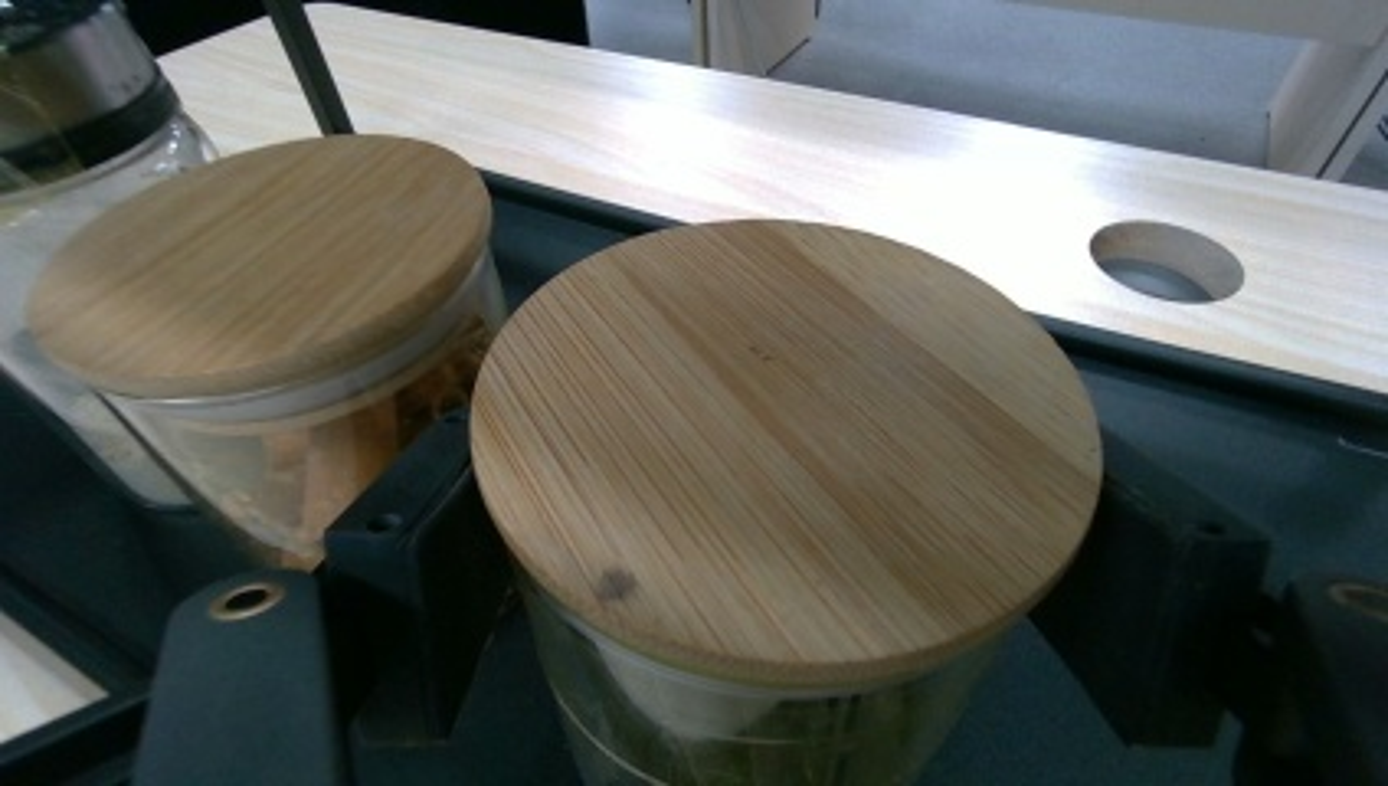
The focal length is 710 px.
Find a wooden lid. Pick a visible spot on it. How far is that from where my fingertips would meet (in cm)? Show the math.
Where the fingertips would meet: at (749, 434), depth ≈ 11.2 cm
Wooden lid: at (787, 443), depth ≈ 7.4 cm
Ahead = object depth − fingertip depth = 7.4 − 11.2 = -3.8 cm
Right of the fingertips ≈ 0.1 cm
Down from the fingertips ≈ -0.1 cm
Total distance = √(ahead² + right² + down²) = √((-3.8)² + 0.1² + (-0.1)²) = 3.8 cm
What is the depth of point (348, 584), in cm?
6.8
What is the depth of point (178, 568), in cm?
19.6
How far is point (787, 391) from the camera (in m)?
0.079
